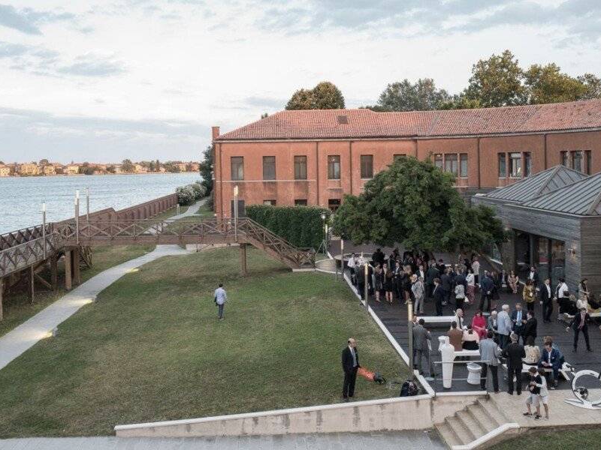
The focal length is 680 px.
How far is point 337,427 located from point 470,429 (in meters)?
2.96

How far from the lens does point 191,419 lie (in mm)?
15617

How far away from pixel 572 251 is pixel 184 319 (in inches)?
556

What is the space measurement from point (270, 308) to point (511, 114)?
29.2 meters

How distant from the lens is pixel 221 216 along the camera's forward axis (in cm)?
4856

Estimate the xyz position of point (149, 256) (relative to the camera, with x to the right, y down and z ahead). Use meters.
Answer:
(-10.34, 2.18, 46.50)

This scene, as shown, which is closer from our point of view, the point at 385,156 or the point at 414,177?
the point at 414,177

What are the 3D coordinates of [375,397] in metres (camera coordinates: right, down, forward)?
(1.78, 4.11, 16.25)

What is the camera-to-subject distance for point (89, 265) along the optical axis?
41.8 m

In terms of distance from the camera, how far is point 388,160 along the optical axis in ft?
161

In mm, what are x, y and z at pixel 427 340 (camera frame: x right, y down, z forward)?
(3157, 2876, 16984)

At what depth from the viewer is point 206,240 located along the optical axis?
112 ft

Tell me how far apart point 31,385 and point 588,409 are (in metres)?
14.3

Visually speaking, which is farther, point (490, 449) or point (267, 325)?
point (267, 325)

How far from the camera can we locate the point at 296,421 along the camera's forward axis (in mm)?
15422

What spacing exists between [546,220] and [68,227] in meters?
22.9

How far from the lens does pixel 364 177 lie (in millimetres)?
48937

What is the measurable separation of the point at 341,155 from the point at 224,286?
789 inches

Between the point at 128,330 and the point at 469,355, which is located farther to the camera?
the point at 128,330

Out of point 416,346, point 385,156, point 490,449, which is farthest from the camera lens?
point 385,156

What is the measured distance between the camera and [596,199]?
23.5 metres

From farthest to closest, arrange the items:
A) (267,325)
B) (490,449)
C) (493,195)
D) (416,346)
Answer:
(493,195), (267,325), (416,346), (490,449)

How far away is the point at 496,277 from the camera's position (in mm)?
26734
